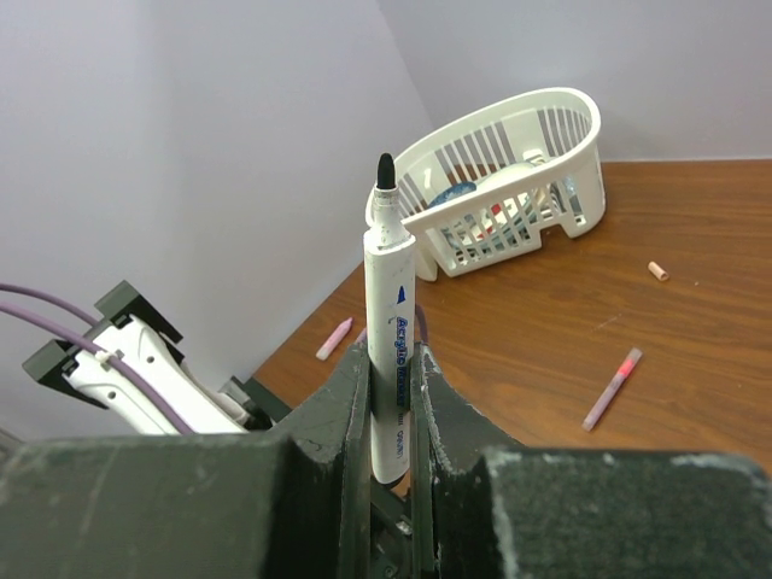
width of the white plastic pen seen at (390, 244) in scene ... 1.2 cm.
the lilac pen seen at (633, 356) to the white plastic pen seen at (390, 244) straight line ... 54.2 cm.
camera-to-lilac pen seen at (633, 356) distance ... 56.5 cm.
